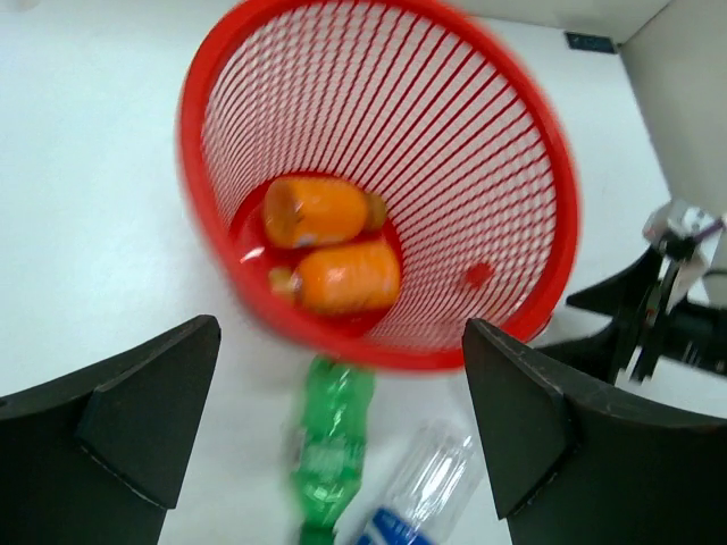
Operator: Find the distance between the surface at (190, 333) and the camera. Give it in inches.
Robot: 5.0
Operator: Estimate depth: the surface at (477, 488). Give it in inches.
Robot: 17.8
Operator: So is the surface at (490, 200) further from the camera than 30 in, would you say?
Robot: no
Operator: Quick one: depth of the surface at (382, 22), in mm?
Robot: 328
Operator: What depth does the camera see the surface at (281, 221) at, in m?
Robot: 0.408
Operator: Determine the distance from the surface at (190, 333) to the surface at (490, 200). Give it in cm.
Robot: 30.2
